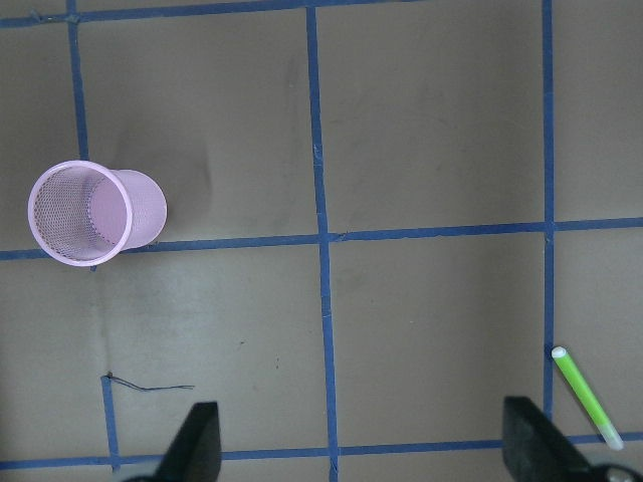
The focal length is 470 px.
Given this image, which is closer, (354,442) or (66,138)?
(66,138)

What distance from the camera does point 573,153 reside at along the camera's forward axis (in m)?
0.484

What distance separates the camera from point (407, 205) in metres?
0.492

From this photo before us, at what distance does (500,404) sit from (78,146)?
1.742 ft

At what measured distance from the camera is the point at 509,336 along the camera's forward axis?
505 millimetres

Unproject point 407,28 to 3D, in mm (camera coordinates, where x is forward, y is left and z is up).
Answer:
(473, -85, 215)

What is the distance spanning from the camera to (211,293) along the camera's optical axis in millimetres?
504

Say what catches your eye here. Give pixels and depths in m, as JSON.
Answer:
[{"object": "cup", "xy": [94, 210], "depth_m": 0.492}]

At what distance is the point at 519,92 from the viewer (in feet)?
1.570

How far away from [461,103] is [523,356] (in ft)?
0.916

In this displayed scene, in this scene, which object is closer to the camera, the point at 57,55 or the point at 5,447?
the point at 57,55

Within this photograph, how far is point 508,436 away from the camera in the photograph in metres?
0.140

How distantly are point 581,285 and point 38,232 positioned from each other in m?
0.533

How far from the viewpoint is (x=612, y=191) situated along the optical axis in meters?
0.488

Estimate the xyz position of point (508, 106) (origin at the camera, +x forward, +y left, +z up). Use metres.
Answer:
(0.480, -0.190, 0.138)

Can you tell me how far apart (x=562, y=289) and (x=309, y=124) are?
0.321 metres

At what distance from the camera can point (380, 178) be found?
48.9cm
